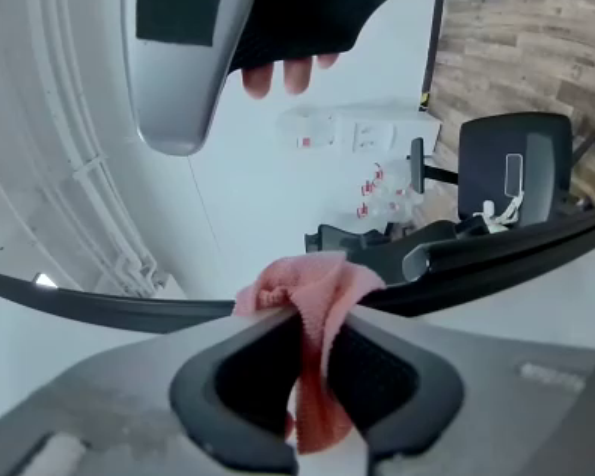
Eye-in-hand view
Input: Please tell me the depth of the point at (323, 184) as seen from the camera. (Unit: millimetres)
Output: 2117 mm
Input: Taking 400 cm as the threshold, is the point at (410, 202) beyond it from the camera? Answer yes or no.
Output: no
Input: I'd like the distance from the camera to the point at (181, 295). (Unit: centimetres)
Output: 308.7 cm
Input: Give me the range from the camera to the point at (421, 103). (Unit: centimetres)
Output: 158.0 cm
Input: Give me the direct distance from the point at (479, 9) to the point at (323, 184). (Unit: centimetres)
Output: 186.2 cm
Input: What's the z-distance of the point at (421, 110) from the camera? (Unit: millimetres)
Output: 1623 mm
